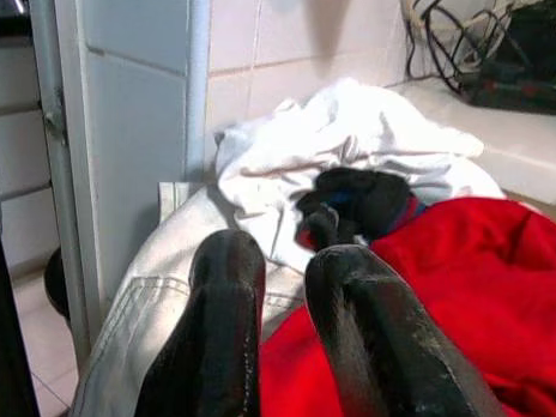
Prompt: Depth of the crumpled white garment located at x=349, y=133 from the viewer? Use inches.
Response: 13.6 inches.

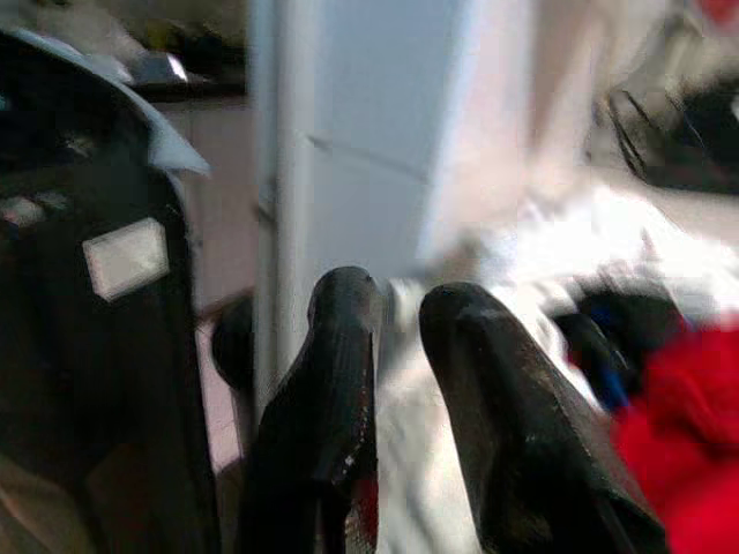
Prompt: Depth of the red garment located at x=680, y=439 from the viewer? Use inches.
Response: 8.0 inches.

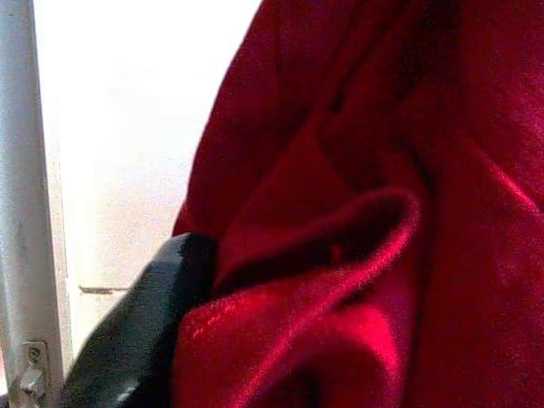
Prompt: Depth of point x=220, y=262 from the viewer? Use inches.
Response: 3.0 inches.

